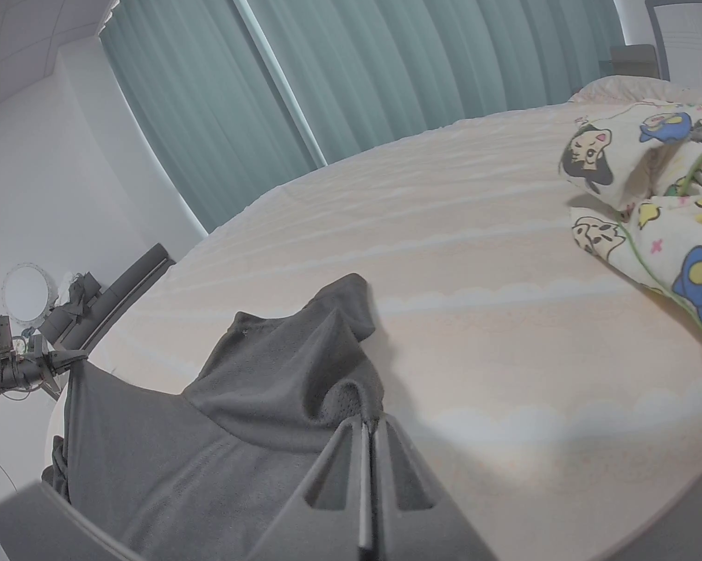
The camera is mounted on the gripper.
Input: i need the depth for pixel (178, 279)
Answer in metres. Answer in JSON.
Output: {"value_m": 0.62}
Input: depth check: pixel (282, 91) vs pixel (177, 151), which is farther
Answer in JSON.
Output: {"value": "pixel (177, 151)"}
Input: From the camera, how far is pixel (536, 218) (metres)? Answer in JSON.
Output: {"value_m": 0.16}
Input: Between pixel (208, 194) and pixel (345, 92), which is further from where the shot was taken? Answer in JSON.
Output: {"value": "pixel (208, 194)"}
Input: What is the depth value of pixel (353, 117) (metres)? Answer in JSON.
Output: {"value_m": 1.21}
